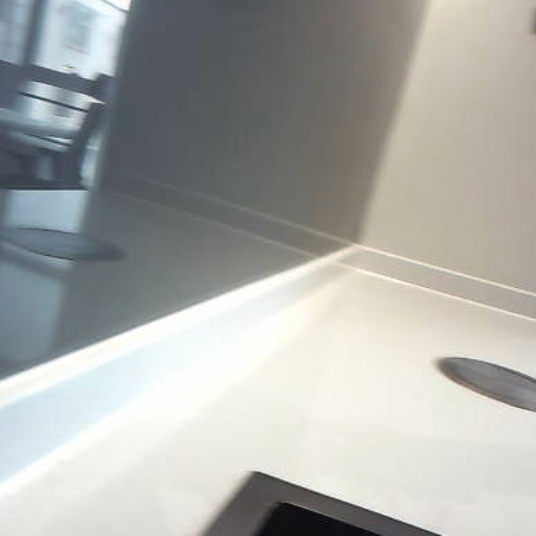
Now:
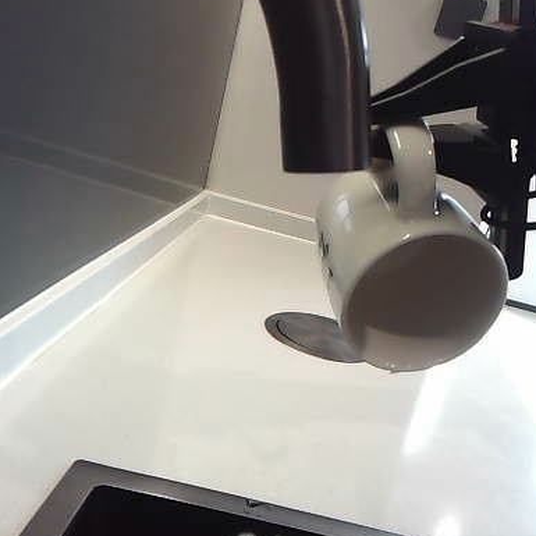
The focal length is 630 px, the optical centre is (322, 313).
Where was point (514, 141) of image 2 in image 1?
out of view
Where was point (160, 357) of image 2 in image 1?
[330, 383]
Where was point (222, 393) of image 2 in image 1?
[403, 425]
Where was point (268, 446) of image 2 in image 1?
[470, 488]
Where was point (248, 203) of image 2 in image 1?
[401, 258]
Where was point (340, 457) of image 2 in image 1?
out of view
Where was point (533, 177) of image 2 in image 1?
out of view
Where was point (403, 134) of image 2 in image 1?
out of view
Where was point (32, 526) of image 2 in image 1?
out of view
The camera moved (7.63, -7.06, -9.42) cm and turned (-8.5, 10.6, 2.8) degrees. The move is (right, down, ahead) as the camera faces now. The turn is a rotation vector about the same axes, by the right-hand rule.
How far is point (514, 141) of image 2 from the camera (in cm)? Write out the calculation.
Match in image 1: out of view, so can't triangulate
Depth ≈ 30.0 cm
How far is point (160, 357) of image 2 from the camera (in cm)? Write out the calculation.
Match in image 1: (330, 383)
Lens distortion: small
With the camera's turn undone = (330, 383) rotated by (8.5, -10.6, -2.8) degrees = (214, 292)
Shift in y = 292 − 357 = -65 px
Pixels from centre = 292 − 313 = -21 px
Depth = (focal length × move down − pixels from centre × move ahead) ÷ shift = (630 × (-7.06) − (-21) × (-9.42)) ÷ (-65) = (-4447.8 − 197.82) ÷ (-65) = -4645.62 ÷ (-65) = 71.5 cm
